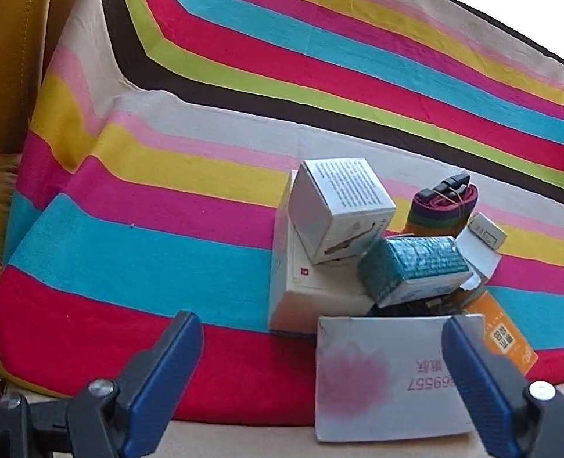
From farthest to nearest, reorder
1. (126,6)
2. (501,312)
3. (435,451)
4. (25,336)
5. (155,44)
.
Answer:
(155,44) > (126,6) > (501,312) > (25,336) > (435,451)

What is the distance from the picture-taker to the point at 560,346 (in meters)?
0.248

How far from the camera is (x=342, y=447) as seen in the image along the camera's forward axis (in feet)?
0.527

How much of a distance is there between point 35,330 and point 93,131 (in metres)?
0.177

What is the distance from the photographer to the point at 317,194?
0.577 feet

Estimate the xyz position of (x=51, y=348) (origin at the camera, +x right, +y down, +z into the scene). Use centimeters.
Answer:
(-14.3, 7.3, 17.8)

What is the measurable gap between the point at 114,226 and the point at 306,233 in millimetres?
145

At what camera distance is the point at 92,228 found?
0.775ft

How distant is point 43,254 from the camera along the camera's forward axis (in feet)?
0.672

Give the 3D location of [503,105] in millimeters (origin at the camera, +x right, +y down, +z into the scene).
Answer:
(378, -214, 506)

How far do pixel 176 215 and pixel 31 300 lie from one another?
0.414 feet

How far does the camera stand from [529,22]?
50.7 centimetres

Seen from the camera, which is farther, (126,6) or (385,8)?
(385,8)

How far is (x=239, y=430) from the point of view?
176 millimetres

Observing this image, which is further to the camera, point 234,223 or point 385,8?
point 385,8

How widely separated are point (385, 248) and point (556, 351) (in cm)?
23.1

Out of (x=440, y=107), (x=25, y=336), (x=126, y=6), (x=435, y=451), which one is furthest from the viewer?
(x=440, y=107)

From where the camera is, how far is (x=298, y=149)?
13.46 inches

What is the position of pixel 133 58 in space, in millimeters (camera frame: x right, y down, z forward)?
(-162, -178, 328)

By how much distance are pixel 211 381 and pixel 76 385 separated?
0.083 meters

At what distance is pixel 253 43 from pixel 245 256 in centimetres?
31.6

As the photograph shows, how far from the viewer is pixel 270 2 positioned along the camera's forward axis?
1.464 feet

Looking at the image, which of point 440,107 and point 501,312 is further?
point 440,107
